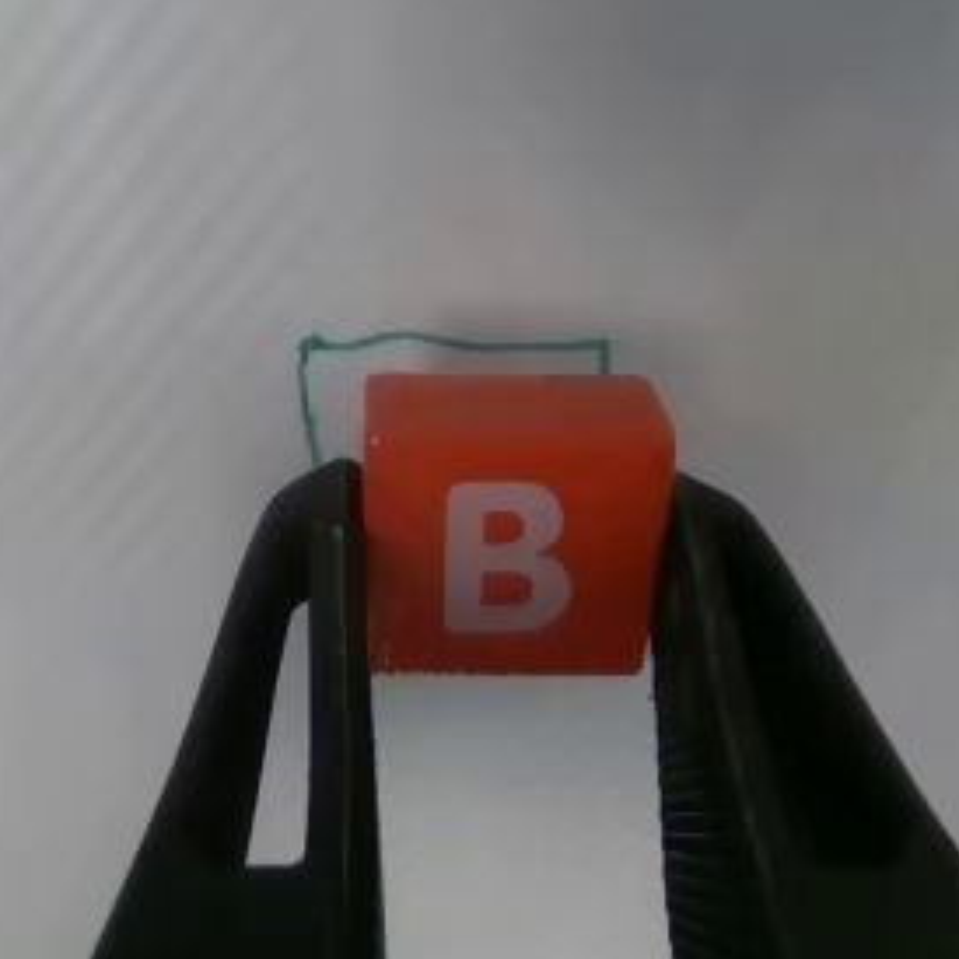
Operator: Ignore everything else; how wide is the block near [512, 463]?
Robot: about 3.1 centimeters
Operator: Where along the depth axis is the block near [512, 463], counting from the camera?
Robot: about 11.3 centimeters
